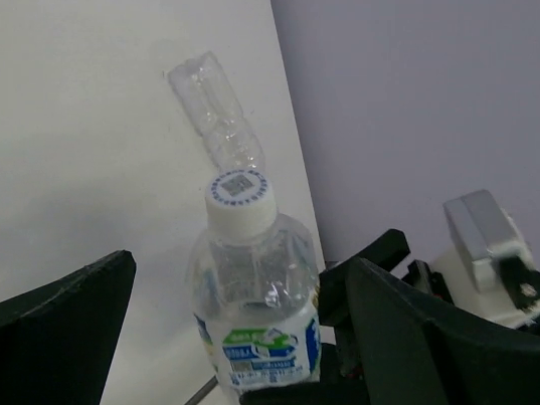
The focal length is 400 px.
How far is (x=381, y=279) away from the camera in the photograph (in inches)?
4.49

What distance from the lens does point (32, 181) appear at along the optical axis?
0.349 m

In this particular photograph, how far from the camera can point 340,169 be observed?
0.777 metres

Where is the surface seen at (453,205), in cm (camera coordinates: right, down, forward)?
(9.7, 0.2, 21.2)

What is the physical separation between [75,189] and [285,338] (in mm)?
285

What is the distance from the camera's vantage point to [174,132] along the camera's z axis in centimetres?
49.1

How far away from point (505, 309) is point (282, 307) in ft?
0.375

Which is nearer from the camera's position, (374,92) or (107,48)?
(107,48)

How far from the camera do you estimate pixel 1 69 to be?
0.333 m

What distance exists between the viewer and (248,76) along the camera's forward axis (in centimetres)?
62.1

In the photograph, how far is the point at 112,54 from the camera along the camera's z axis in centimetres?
42.3

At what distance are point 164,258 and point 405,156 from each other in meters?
0.456

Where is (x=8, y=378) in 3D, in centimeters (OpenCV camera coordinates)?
(-5.1, 3.4, 7.3)

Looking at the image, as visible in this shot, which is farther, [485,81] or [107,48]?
[485,81]

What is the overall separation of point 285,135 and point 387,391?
0.620 meters

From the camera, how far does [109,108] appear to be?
0.417 meters

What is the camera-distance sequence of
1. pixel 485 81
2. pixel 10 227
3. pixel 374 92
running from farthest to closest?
pixel 374 92 > pixel 485 81 > pixel 10 227

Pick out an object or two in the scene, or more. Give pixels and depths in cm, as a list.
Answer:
- bare bottle (216, 113): 54.8 cm
- labelled bottle (259, 314): 18.5 cm
- wall (415, 92): 65.9 cm
